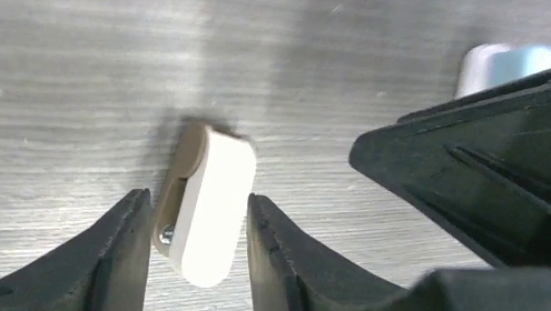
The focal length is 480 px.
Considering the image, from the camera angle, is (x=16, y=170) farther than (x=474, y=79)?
No

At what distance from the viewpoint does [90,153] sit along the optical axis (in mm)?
199

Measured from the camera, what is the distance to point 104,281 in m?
0.079

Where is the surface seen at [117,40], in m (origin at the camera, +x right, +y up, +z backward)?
(-0.066, 0.048, -0.192)

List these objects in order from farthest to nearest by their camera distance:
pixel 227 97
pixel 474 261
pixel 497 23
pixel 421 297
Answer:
pixel 474 261 → pixel 497 23 → pixel 227 97 → pixel 421 297

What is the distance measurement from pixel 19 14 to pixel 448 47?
0.219 meters

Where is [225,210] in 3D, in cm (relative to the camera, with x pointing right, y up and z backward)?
(-2.1, -2.2, -19.5)

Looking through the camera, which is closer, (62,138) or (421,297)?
(421,297)

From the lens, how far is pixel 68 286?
0.072 metres

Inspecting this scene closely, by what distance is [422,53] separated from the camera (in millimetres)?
271

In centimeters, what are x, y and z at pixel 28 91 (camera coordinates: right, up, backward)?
(-9.9, 2.6, -18.0)

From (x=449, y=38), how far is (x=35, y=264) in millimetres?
252

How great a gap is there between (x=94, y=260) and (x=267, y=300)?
0.036 metres

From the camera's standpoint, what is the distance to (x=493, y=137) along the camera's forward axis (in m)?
0.156

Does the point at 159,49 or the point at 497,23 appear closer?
the point at 159,49

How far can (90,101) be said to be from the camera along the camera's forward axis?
193 millimetres

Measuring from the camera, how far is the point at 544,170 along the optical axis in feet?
0.497

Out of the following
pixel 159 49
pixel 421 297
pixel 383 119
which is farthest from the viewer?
pixel 383 119

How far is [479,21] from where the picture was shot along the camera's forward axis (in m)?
0.284

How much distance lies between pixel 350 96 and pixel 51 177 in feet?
0.497

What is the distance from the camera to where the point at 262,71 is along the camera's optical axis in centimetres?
22.8

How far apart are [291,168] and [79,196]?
10.5cm

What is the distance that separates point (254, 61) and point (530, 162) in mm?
120
